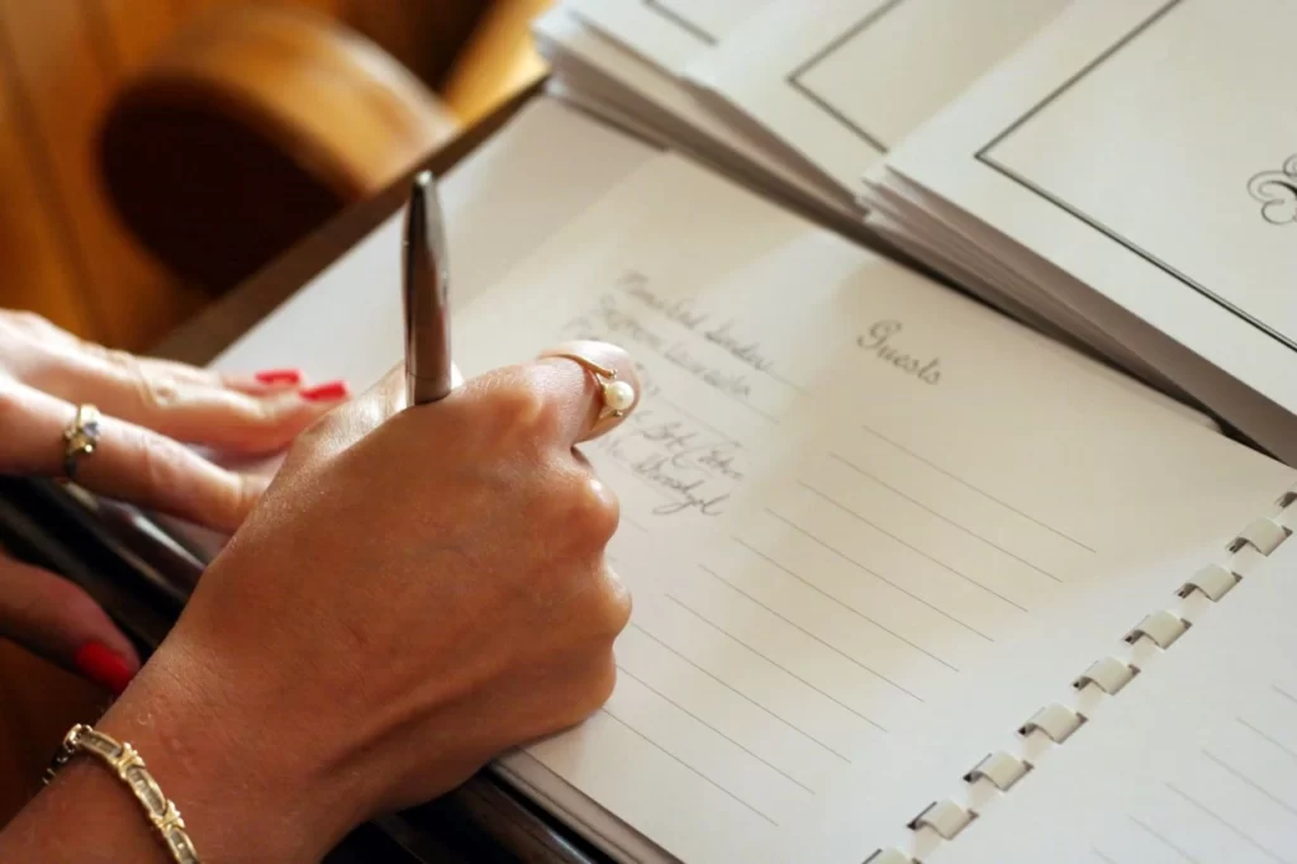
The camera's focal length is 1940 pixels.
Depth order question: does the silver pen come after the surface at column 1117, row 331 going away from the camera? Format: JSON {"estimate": false}
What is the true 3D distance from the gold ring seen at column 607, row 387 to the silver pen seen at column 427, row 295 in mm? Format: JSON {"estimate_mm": 68}
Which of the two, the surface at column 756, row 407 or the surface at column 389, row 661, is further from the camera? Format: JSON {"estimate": "surface at column 756, row 407"}
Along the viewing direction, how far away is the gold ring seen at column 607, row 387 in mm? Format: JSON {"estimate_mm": 522}
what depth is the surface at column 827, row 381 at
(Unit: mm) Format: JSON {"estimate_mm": 577}
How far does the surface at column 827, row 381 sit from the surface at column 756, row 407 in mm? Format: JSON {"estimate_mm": 23}
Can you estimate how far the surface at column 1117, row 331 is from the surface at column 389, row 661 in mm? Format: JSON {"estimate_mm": 229}
